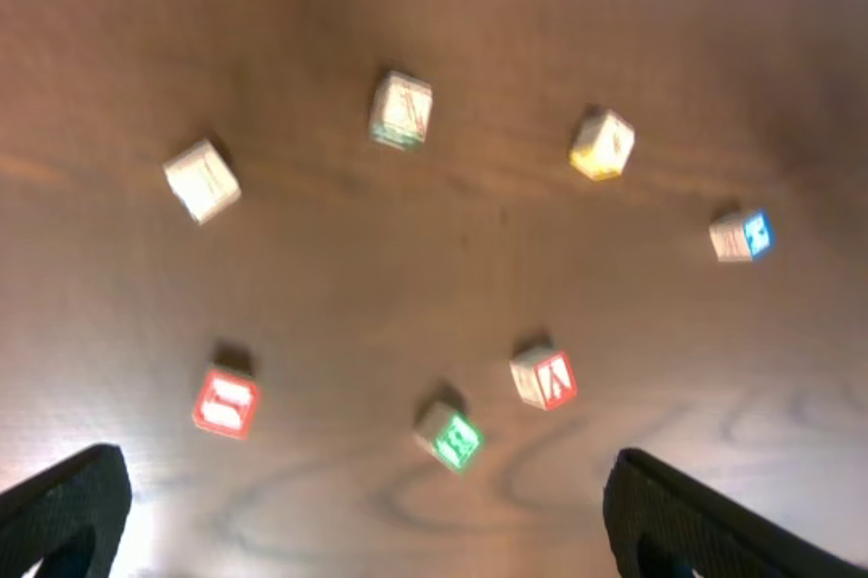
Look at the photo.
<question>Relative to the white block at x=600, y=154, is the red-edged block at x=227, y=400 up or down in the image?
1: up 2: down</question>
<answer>2</answer>
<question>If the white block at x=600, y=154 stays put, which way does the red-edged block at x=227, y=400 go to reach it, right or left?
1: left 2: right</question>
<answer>2</answer>
